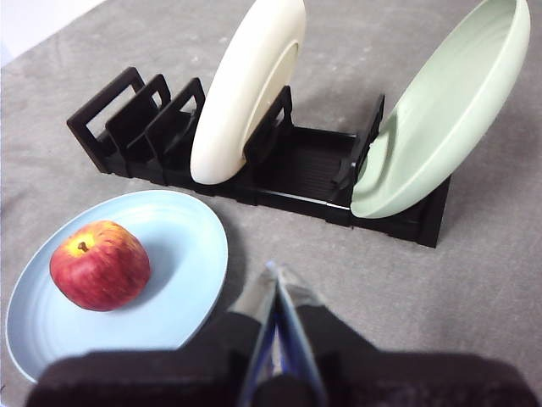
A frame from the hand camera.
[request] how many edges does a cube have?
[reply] a cube has twelve edges.
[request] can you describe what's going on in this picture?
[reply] a black rack stands on a grey surface, holding a cream dish and a pale green one upright. in front of it on the left, a red and yellow apple sits on a light blue plate. the blurry tips of a gripper show at the bottom.
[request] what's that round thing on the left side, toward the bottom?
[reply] it's an apple sitting on a light blue plate.
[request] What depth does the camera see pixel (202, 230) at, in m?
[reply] 0.379 meters
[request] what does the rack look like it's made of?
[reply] it looks like it's made of plastic.
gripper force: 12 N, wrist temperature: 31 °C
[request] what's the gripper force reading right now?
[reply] the gripper force is 12 N.
